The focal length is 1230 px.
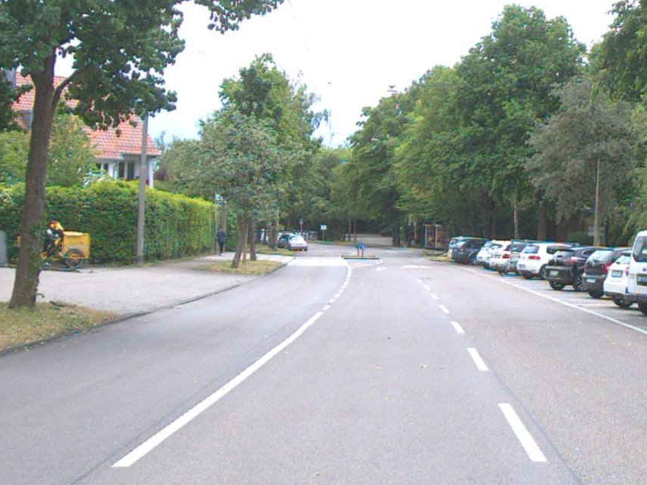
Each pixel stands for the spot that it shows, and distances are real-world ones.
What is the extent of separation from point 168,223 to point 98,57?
1293 inches

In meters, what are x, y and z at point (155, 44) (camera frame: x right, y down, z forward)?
(-3.19, -3.61, 23.95)

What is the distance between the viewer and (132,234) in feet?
158

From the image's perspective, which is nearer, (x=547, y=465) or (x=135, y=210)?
(x=547, y=465)

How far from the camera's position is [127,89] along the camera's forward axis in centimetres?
2287

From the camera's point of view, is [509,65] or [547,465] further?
[509,65]

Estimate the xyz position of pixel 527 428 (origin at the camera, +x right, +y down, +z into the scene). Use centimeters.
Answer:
(163, 142, 973)

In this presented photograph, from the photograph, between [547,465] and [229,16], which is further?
[229,16]

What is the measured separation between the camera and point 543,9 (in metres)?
71.9

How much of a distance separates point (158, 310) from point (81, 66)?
485 centimetres

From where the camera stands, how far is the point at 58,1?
54.9 feet

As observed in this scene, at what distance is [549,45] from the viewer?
7271cm

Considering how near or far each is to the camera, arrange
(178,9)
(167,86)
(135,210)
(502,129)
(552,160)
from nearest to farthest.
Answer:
(178,9)
(167,86)
(135,210)
(552,160)
(502,129)

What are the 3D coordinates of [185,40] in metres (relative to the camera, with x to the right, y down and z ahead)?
(-2.65, -3.72, 24.13)

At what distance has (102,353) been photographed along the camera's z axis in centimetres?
1621

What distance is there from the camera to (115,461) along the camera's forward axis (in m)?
8.47

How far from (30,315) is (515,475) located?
42.1ft

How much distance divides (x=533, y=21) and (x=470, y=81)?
17.5 feet

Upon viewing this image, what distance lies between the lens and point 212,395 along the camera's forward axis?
469 inches

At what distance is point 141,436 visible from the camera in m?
9.52

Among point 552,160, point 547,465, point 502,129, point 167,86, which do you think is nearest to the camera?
point 547,465

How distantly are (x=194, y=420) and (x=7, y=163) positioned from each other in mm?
56687

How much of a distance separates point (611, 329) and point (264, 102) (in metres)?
35.2
